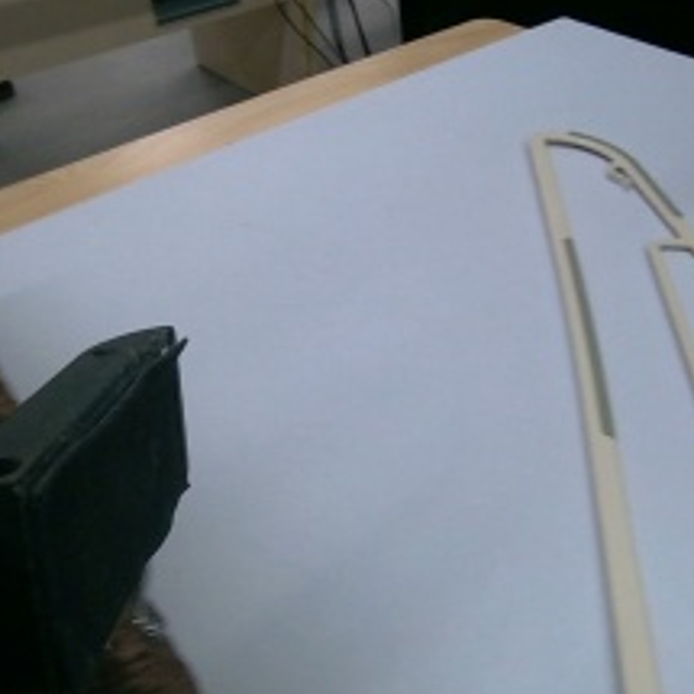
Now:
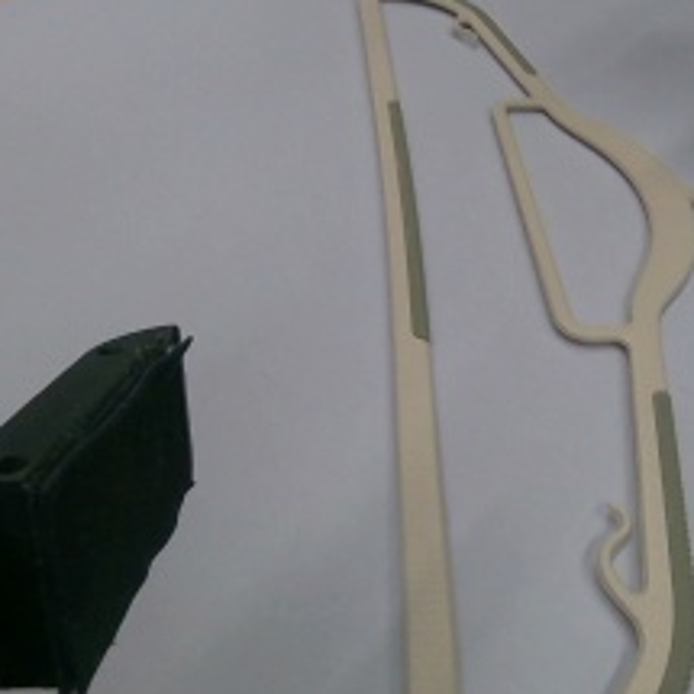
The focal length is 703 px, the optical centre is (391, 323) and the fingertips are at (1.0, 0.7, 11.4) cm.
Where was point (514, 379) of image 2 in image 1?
[682, 472]
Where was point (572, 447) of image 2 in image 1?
out of view
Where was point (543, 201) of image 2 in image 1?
out of view
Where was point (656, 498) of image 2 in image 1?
out of view
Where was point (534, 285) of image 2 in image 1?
[692, 399]
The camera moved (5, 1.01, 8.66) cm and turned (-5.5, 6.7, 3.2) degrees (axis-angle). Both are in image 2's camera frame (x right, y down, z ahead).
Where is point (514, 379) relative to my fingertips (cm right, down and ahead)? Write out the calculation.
In image 1: (682, 472)
Lens distortion: small
Without the rotation = (682, 472) rotated by (5.5, -6.7, -3.2) degrees = (592, 385)
Parallax in x = 592 - 514 = 78 px
Pixels from centre = 592 - 391 = 201 px
Depth = (focal length * move right - pixels from centre * move ahead) / parallax = (703 * 5 - 201 * 8.66) / 78 = (3515 - 1740.66) / 78 = 1774.34 / 78 = 22.7 cm
Right of the camera = (x - centre x) * depth / focal length = (514 - 391) * 22.7 / 703 = 4.0 cm
Down from the camera = (y - centre y) * depth / focal length = (379 - 323) * 22.7 / 703 = 1.8 cm
From the fingertips = (right, down, depth) - fingertips = (4.0, 1.8, 22.7) - (1.0, 0.7, 11.4) = (3.0, 1.1, 11.3) cm
Between the fingers? no
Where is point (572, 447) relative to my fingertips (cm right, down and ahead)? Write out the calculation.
In image 1: out of view, so can't triangulate
Depth: about 20.6 cm
Right of the camera = (x - centre x) * depth / focal length = (572 - 391) * 20.6 / 703 = 5.3 cm
Down from the camera = (y - centre y) * depth / focal length = (447 - 323) * 20.6 / 703 = 3.6 cm
From the fingertips = (right, down, depth) - fingertips = (5.3, 3.6, 20.6) - (1.0, 0.7, 11.4) = (4.3, 2.9, 9.2) cm
Between the fingers? no
